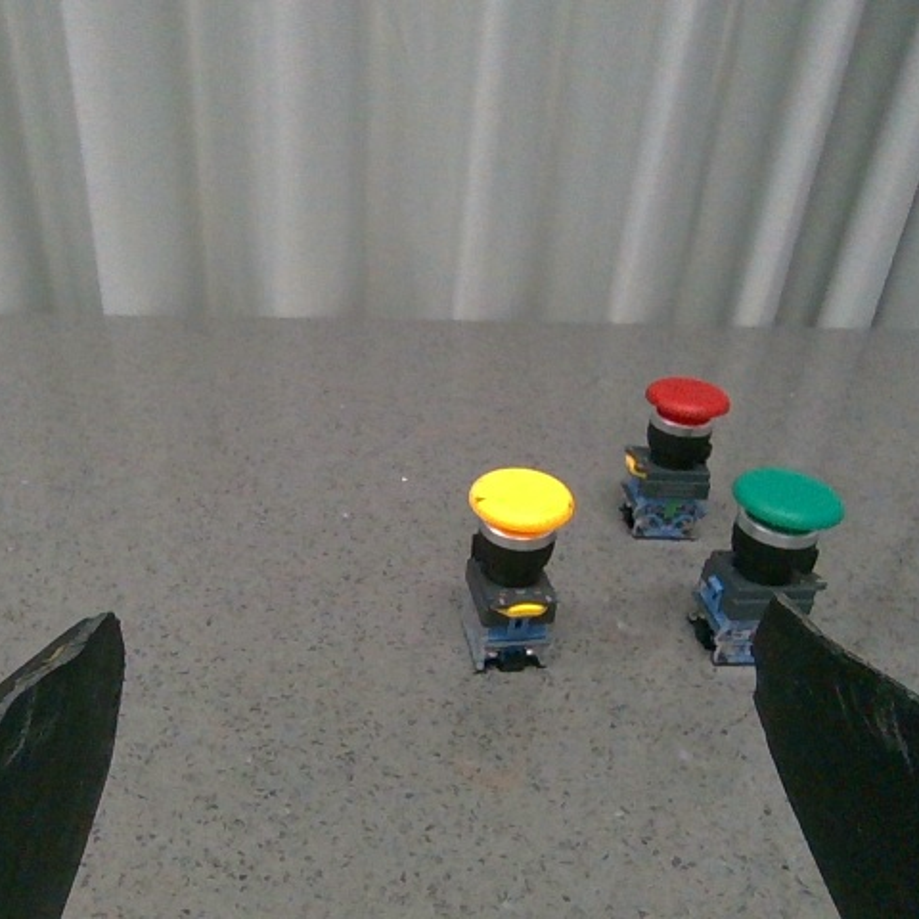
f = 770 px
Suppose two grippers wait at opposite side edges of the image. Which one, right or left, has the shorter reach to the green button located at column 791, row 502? right
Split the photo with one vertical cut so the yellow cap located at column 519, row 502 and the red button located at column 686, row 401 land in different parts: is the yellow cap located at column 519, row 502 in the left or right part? left
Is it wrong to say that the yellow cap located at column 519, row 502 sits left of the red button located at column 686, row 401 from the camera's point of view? no
